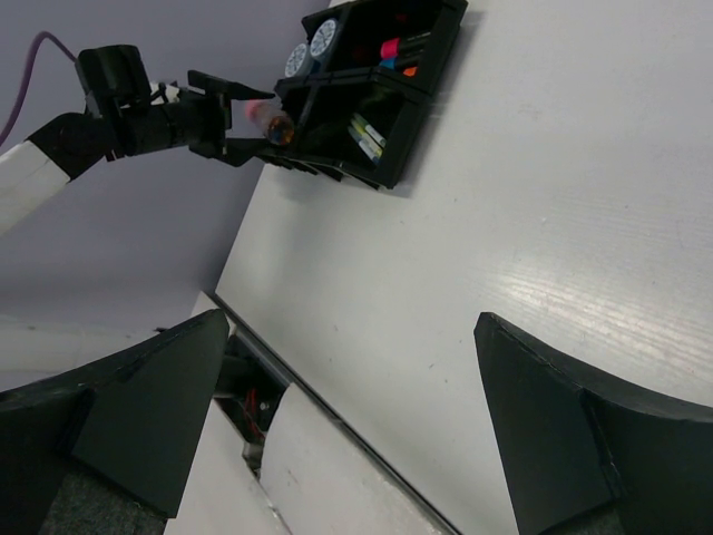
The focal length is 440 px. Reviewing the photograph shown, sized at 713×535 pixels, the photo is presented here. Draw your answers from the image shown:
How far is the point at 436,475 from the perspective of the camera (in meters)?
0.402

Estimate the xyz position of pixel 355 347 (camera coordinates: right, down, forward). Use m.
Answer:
(-0.012, 0.099, 0.527)

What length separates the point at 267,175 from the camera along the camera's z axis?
833mm

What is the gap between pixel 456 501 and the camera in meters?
0.381

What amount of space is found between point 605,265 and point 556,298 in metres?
0.046

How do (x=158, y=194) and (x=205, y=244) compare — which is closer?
(x=158, y=194)

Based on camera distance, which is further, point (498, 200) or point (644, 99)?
point (498, 200)

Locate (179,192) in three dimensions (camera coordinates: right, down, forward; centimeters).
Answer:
(-35.1, -13.6, 81.9)

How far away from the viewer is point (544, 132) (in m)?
0.417

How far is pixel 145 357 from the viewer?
0.100 metres

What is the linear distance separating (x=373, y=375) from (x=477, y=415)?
0.458 feet

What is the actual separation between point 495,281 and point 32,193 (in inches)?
18.89

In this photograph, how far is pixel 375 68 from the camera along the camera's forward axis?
1.685ft

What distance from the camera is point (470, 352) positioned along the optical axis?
41.0 centimetres

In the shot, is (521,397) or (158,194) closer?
(521,397)

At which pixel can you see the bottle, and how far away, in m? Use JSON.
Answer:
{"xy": [274, 125], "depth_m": 0.633}

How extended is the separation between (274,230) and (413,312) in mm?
366

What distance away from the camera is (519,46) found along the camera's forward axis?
1.532ft
